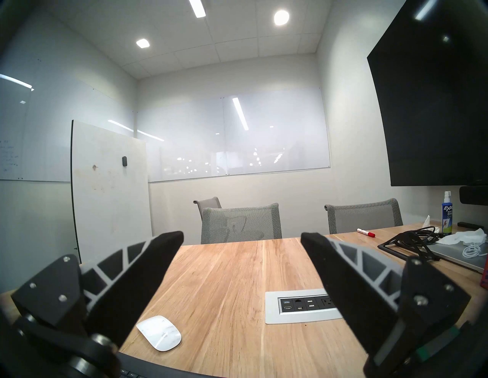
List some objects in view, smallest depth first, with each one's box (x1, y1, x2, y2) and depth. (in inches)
- white computer mouse: [136, 316, 181, 351]; 11.3 in
- gray mesh chair: [324, 198, 403, 234]; 38.2 in
- gray mesh chair: [201, 203, 282, 244]; 42.7 in
- whiteboard: [71, 121, 152, 262]; 80.8 in
- gray mesh chair: [193, 196, 222, 219]; 82.4 in
- whiteboard: [137, 87, 330, 182]; 109.7 in

